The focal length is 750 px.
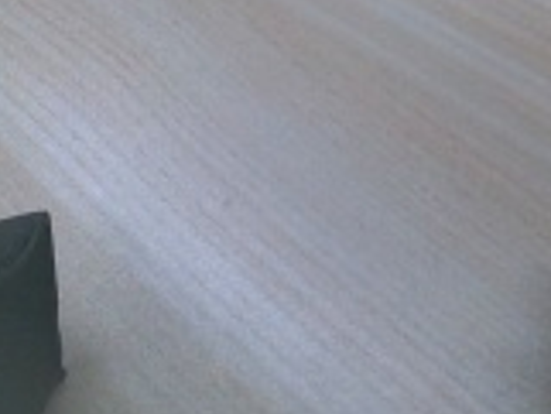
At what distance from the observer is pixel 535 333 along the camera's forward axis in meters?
0.108

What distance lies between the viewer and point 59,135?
0.126 m

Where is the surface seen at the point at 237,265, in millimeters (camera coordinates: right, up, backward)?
(-6, -9, -114)

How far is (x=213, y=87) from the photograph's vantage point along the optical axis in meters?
0.131

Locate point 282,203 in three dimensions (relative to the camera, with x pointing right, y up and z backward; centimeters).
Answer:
(0.1, 0.1, -11.9)

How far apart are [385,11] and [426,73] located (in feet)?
0.053

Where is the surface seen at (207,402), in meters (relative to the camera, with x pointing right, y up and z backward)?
(-0.010, -0.027, -0.104)

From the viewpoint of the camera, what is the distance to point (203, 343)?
0.353 feet

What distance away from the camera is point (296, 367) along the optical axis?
10.6cm

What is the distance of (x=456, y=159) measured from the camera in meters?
0.123

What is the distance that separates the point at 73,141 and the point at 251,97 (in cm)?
3.1

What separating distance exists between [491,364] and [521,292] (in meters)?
0.013

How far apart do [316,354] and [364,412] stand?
0.010 m

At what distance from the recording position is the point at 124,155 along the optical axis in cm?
12.4

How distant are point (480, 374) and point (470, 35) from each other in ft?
0.207

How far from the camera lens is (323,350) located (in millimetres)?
107

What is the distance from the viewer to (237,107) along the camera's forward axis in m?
0.129

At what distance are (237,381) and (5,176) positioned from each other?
0.172 ft
